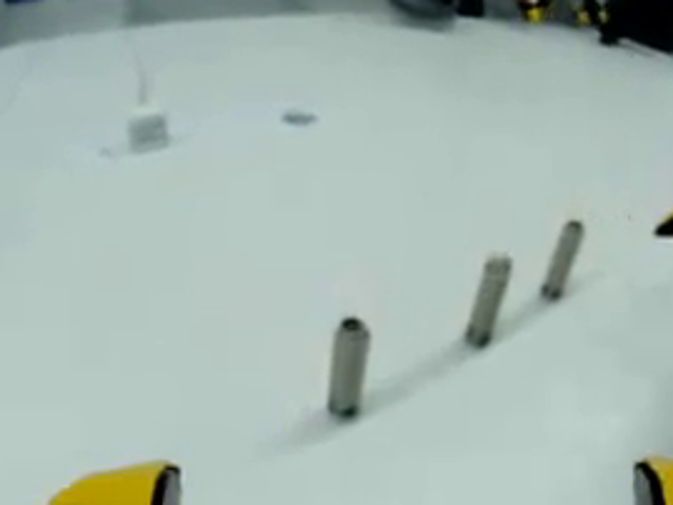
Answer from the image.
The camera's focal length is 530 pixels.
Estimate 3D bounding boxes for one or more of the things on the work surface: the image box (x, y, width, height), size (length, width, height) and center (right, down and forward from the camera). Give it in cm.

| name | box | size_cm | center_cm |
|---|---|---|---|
| silver metal cylinder | [328, 318, 42, 100] | [1.5, 0.9, 5.7] | [0.4, 5.6, 23.8] |

